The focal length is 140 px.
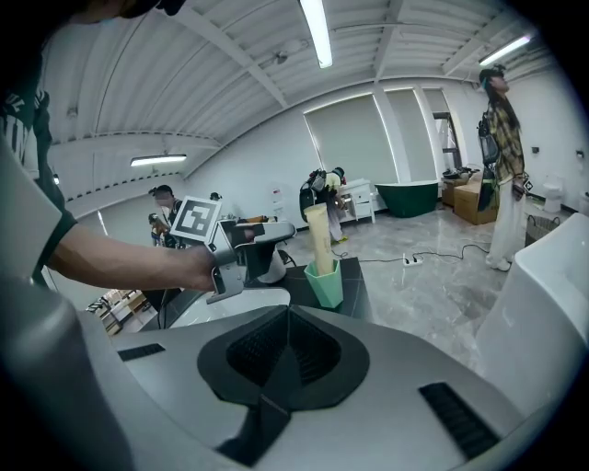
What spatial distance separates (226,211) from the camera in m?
3.724

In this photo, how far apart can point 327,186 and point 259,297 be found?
1.636m

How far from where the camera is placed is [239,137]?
285.8 centimetres

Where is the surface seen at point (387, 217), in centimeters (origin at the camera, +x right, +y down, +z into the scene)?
(188.8, -36.6, 240.9)

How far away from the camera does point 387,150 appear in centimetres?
232.7

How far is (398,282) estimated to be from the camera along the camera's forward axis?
106.0 cm

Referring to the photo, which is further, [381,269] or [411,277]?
[381,269]

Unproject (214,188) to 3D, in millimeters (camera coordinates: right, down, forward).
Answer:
(-2171, -1360, 3535)

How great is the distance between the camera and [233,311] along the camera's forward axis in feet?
1.295

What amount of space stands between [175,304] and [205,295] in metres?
0.177

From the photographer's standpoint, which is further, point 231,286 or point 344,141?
point 344,141

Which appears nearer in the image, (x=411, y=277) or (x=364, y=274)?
(x=411, y=277)

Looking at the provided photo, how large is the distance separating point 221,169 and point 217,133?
94.4 centimetres

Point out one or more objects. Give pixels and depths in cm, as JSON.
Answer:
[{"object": "green cup", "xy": [324, 282], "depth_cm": 24.3}]

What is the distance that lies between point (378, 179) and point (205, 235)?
133.59 inches

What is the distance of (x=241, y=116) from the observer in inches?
89.74

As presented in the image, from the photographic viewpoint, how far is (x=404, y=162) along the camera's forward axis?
221.5 centimetres

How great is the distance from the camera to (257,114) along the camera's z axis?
238.4 centimetres
